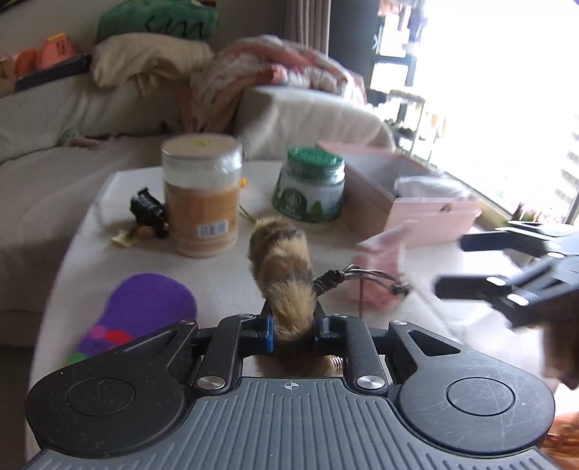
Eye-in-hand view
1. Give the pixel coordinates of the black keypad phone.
This photo doesn't show any black keypad phone.
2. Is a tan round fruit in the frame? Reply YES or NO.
NO.
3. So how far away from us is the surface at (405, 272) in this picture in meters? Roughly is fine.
Approximately 0.28 m.
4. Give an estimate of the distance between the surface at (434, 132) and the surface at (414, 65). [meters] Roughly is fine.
Approximately 0.85 m.
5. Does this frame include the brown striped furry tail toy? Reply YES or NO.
YES.
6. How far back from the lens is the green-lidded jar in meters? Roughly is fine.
Approximately 0.28 m.
